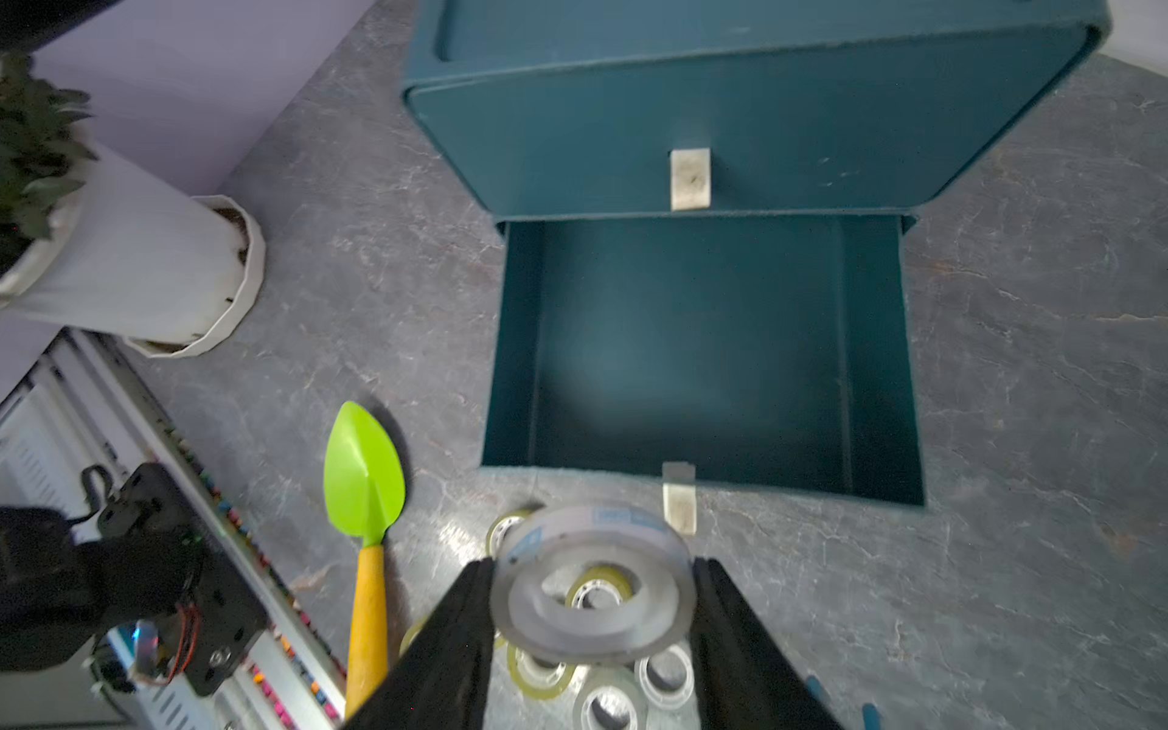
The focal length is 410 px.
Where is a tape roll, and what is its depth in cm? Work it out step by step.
Location: (541, 619)
Endpoints: (493, 582), (693, 585)
Size in the image = √((693 - 493)² + (585 - 582)²) = 200 px
Actual size ≈ 4.0 cm
Distance = focal length × actual size / size in the image = 410 × 4.0 / 200 = 8.2 cm
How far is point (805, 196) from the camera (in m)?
0.156
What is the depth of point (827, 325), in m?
0.237
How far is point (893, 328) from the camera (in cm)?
18.1
